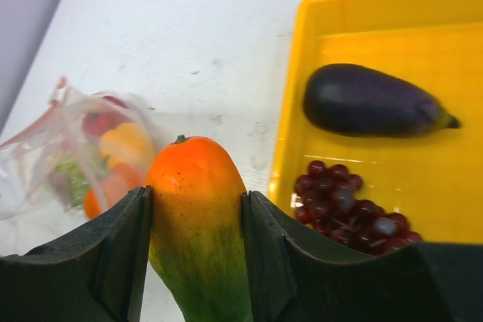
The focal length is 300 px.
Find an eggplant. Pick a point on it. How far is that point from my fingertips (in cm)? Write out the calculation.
Where the fingertips would meet: at (197, 194), depth ≈ 14.9 cm
Eggplant: at (363, 103), depth ≈ 29.2 cm
Ahead = object depth − fingertip depth = 29.2 − 14.9 = 14.3 cm
Right of the fingertips ≈ 16.2 cm
Down from the fingertips ≈ -7.2 cm
Distance = √(ahead² + right² + down²) = √(14.3² + 16.2² + (-7.2)²) = 22.8 cm
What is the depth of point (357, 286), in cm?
4.5
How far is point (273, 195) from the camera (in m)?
0.306
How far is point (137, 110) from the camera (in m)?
0.506
